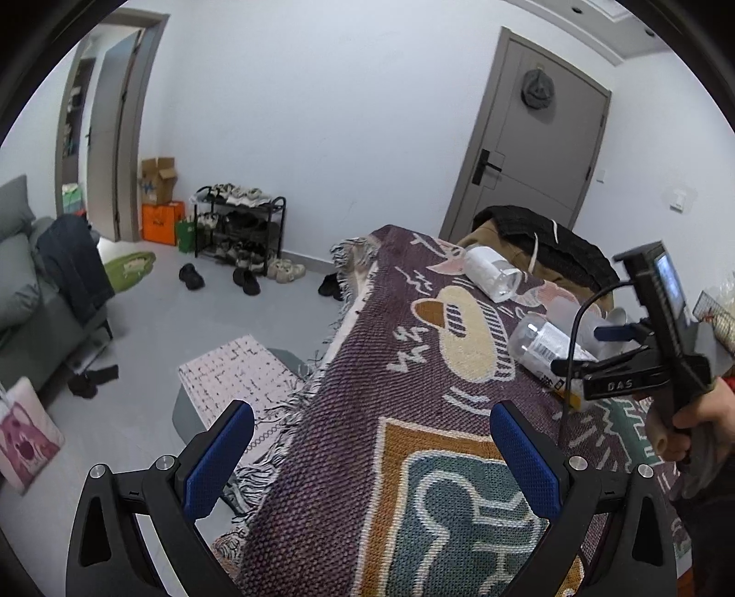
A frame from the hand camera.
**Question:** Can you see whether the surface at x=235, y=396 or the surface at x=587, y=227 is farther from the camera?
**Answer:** the surface at x=587, y=227

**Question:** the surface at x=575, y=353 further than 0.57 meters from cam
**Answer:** no

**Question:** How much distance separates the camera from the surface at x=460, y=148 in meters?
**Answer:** ~1.39 meters

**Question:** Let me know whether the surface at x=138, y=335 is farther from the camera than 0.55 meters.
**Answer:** yes

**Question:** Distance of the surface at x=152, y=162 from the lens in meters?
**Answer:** ~1.45 meters

